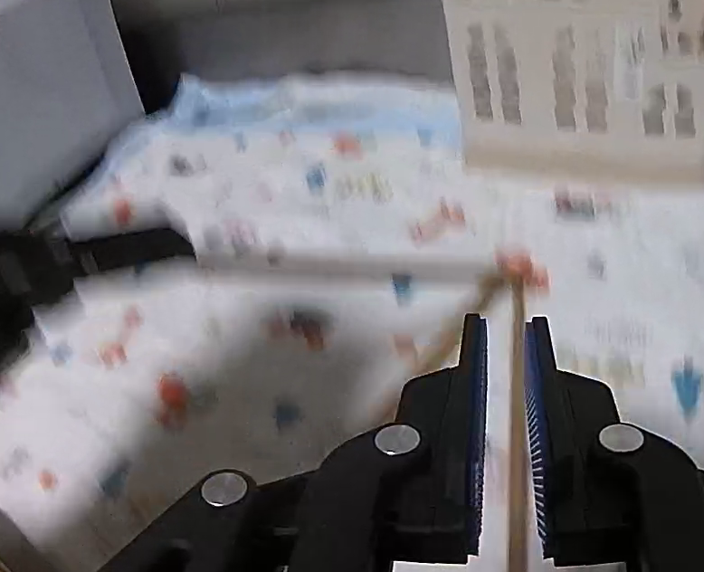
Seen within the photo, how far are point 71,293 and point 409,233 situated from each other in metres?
0.265

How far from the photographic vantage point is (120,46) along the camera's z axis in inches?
22.83

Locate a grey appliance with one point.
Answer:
(2, 86)

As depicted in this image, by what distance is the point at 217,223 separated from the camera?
446mm

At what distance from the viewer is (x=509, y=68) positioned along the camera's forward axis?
0.343m

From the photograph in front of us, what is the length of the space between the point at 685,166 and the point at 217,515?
1.231 ft

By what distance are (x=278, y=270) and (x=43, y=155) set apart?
0.348 m

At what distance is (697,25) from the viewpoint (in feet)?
0.863

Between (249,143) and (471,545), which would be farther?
(249,143)

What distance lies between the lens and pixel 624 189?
35.5cm

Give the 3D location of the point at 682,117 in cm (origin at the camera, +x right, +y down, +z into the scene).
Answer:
(21.5, -10.8, 30.7)

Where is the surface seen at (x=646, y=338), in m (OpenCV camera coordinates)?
(0.152, 0.032, 0.264)

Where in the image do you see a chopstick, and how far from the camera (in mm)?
(518,484), 231 mm

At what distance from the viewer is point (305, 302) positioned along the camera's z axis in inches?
13.95

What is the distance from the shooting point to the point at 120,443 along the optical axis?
0.302 meters

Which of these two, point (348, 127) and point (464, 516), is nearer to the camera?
point (464, 516)

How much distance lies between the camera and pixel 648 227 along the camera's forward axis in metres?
0.324

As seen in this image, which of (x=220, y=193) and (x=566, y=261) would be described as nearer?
(x=566, y=261)

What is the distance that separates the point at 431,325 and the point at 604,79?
0.192 metres
